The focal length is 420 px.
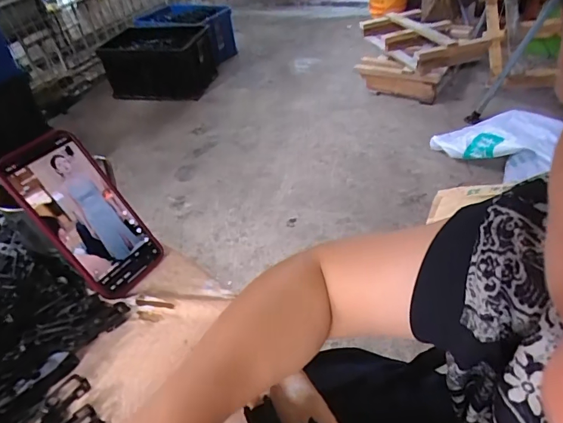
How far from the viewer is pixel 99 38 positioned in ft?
5.35

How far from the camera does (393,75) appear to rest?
7.119ft

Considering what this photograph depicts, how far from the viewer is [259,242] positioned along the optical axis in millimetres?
1461

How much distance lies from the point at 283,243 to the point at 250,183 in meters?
0.33

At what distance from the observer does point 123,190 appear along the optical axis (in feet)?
4.91

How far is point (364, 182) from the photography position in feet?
5.94

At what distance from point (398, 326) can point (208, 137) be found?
159.8 cm

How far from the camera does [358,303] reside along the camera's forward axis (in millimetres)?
333

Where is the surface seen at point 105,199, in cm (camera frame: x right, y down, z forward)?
(-17.2, -1.2, 40.8)

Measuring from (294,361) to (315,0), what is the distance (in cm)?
266.7

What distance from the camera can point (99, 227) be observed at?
401 millimetres

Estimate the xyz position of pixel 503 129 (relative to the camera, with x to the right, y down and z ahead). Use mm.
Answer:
(1006, -372, 1881)

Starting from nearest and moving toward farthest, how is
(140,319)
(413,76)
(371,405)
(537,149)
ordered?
(140,319)
(371,405)
(537,149)
(413,76)

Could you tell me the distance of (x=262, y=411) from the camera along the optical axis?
1.015ft

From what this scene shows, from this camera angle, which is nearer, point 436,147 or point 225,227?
point 225,227

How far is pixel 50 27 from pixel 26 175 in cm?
148.5

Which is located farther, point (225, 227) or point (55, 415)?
point (225, 227)

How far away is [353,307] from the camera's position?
1.099 ft

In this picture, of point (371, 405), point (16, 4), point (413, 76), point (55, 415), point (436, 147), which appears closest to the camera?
point (55, 415)

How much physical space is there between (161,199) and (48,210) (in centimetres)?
117.8

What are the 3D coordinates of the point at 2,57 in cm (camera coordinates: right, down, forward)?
(-85.7, -47.1, 128.4)

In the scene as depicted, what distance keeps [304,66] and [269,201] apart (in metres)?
0.92

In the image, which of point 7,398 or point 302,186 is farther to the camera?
point 302,186
